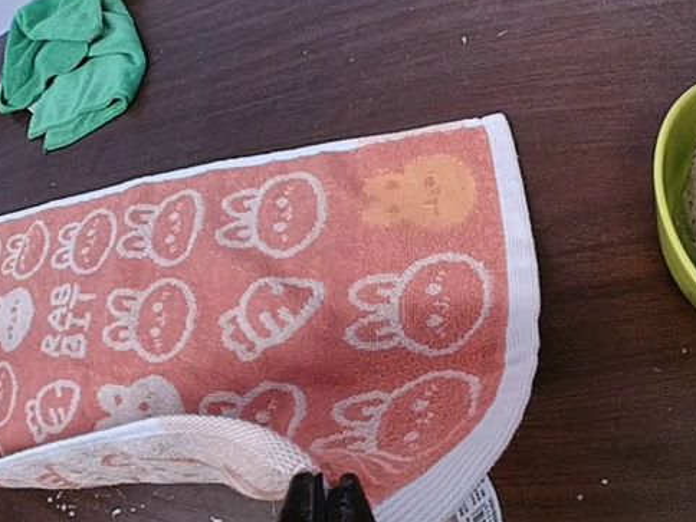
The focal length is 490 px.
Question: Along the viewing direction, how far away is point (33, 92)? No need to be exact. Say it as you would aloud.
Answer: forty-one centimetres

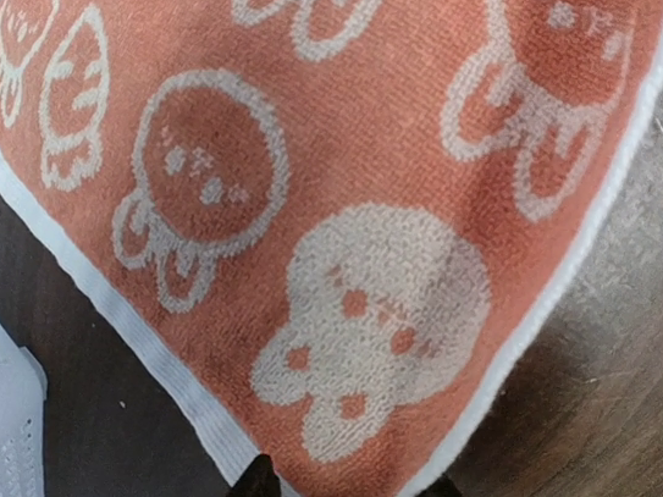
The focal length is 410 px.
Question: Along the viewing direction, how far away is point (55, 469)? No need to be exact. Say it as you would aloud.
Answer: seventeen centimetres

